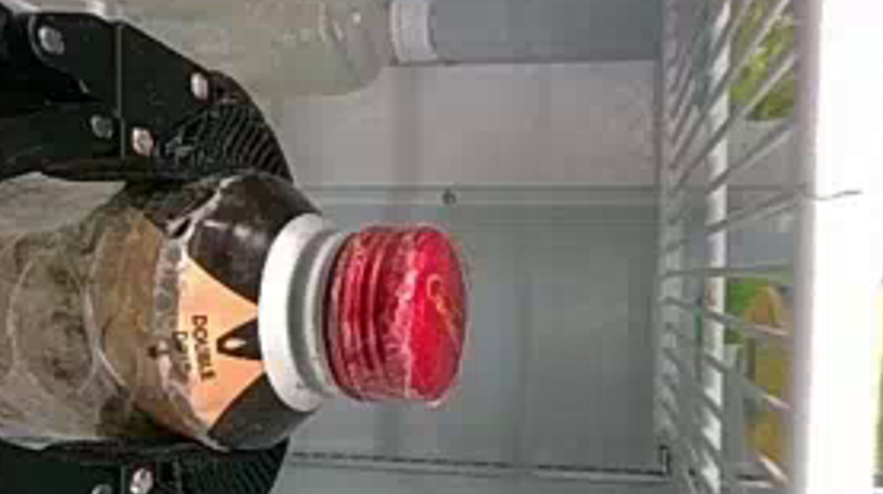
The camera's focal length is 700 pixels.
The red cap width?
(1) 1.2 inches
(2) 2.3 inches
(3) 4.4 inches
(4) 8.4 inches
(1) 1.2 inches
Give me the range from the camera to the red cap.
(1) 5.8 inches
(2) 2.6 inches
(1) 5.8 inches
